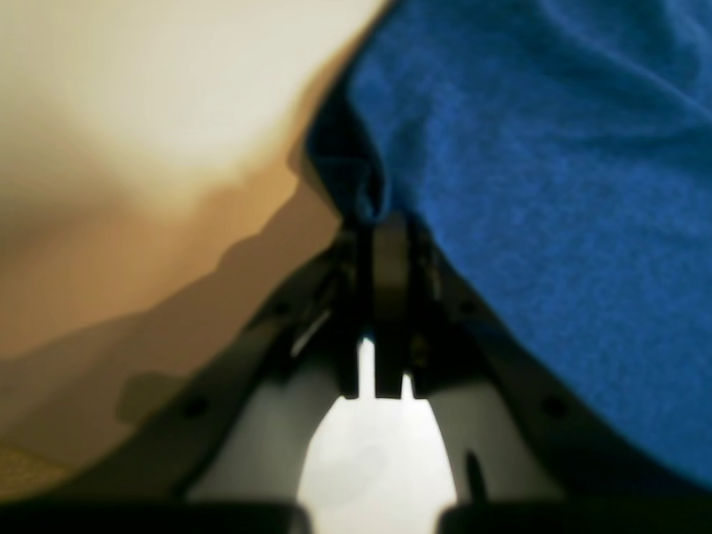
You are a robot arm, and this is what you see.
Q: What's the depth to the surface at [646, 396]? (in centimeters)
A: 16.4 cm
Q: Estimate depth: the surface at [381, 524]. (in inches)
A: 5.7 in
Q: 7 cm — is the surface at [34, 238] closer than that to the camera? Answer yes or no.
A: No
